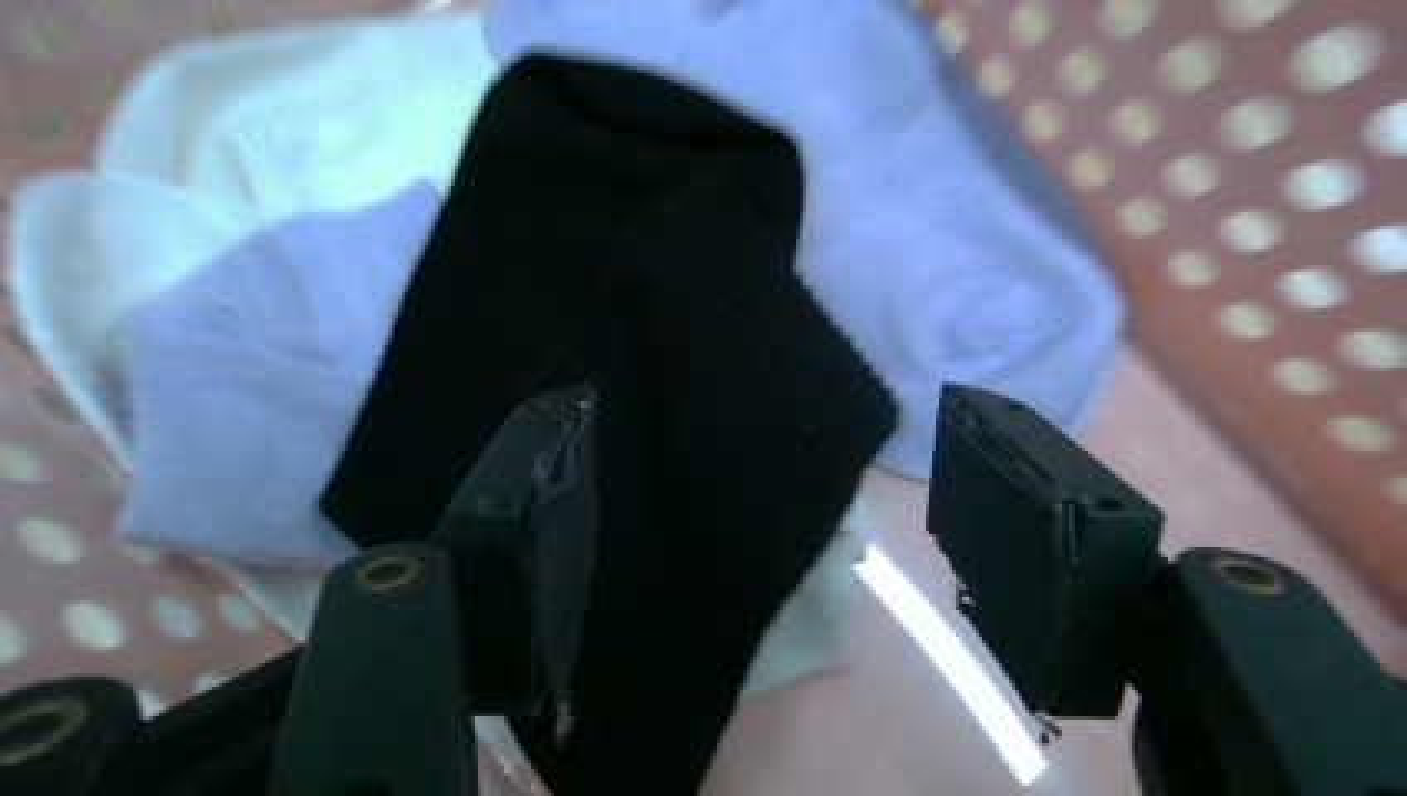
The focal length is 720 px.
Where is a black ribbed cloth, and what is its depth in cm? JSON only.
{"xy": [602, 276], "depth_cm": 15.3}
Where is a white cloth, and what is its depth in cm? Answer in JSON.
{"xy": [950, 273], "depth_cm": 16.7}
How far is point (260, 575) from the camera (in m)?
0.138
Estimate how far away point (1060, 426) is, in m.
0.158
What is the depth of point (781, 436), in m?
0.141
